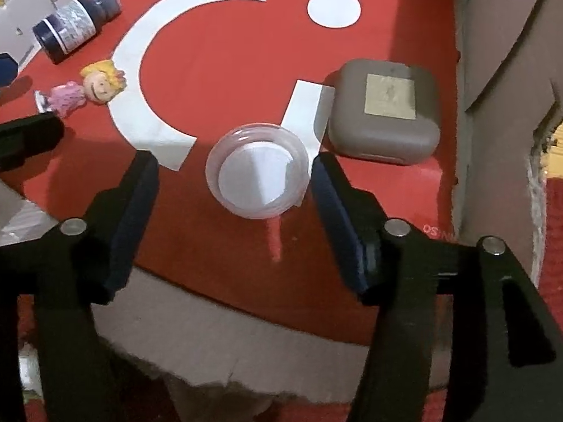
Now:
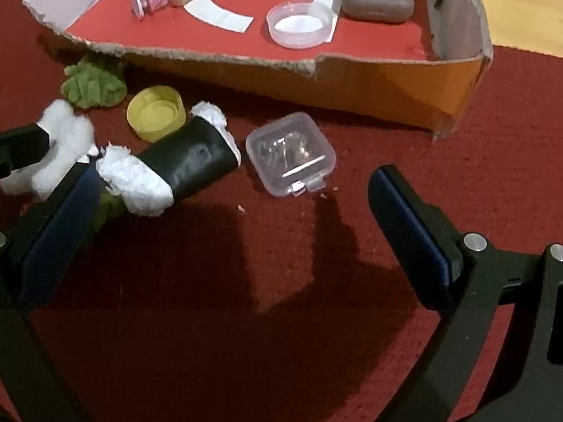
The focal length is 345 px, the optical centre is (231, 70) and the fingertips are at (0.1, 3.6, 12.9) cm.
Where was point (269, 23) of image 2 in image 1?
[215, 163]
